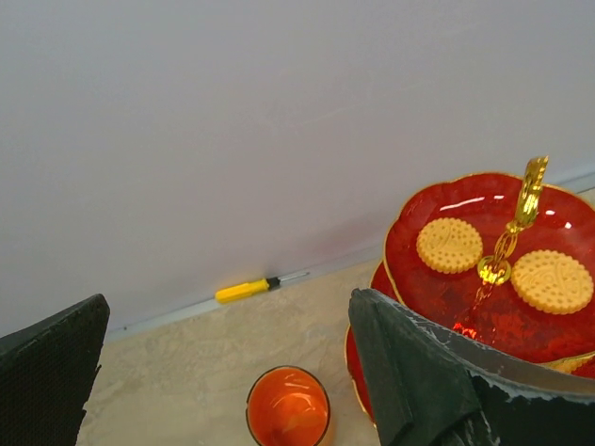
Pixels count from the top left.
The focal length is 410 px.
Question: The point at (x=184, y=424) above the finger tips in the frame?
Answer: No.

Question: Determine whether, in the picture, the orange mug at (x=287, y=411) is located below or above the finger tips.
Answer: Below.

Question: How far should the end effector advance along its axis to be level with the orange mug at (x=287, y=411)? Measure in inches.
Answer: 3.1 inches.

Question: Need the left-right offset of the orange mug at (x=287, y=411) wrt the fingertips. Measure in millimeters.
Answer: Right: 44 millimeters.

